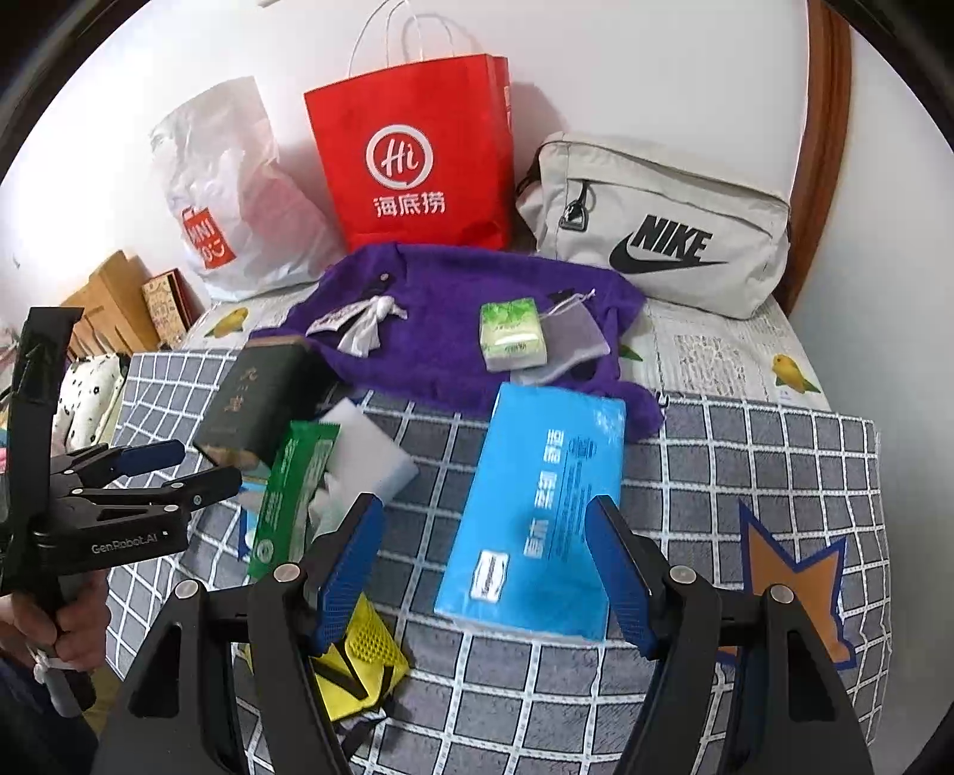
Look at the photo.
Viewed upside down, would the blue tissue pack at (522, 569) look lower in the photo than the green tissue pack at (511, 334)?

no

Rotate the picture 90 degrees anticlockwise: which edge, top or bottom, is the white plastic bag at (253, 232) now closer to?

bottom

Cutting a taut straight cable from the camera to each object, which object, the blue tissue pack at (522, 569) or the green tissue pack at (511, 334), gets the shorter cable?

the blue tissue pack

